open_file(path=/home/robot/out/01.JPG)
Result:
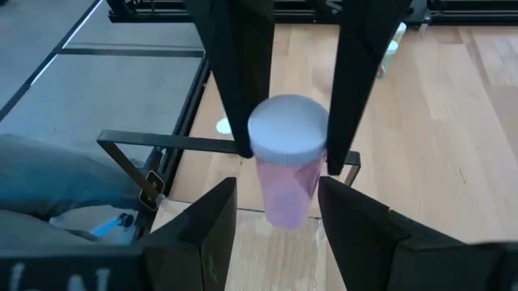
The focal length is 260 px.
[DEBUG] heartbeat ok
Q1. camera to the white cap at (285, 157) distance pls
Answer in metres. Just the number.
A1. 0.080

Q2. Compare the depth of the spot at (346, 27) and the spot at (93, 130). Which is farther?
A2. spot at (93, 130)

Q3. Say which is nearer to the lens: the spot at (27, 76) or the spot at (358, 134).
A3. spot at (358, 134)

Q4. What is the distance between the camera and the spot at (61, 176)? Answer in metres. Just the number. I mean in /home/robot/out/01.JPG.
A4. 0.685

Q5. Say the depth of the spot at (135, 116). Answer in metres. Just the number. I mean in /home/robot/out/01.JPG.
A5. 1.485

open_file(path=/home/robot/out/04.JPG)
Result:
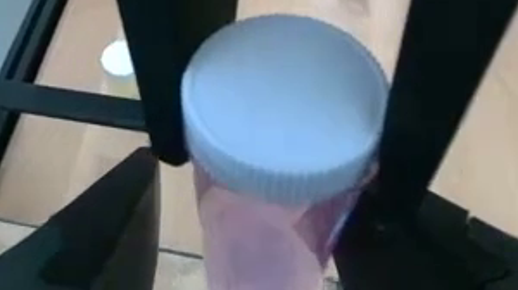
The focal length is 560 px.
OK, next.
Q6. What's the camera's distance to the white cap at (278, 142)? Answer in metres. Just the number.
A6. 0.068

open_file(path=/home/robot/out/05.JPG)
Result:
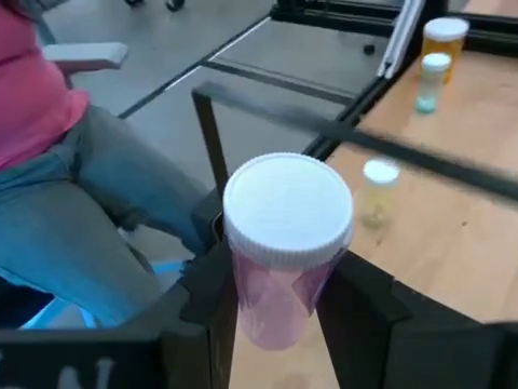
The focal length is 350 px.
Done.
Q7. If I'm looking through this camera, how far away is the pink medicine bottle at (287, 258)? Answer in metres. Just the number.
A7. 0.068

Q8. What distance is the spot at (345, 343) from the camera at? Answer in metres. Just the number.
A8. 0.086

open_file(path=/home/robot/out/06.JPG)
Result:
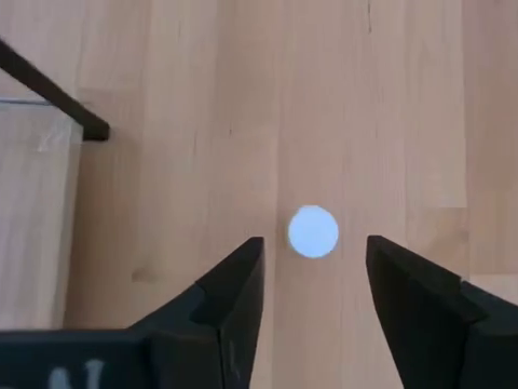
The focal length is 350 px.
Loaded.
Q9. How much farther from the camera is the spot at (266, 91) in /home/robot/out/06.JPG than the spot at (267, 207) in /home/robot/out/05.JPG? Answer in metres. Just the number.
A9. 0.180

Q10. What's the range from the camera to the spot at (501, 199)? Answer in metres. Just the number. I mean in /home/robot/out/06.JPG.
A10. 0.246

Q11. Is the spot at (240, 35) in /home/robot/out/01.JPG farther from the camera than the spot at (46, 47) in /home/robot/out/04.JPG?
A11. no

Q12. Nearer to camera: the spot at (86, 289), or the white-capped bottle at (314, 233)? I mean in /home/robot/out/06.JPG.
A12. white-capped bottle at (314, 233)

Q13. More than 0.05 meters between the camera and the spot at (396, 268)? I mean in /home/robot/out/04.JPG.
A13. yes

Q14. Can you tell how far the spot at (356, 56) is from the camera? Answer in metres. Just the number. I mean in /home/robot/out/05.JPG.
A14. 2.026

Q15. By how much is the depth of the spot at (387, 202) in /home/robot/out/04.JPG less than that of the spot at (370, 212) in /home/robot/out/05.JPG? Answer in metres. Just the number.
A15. 0.239

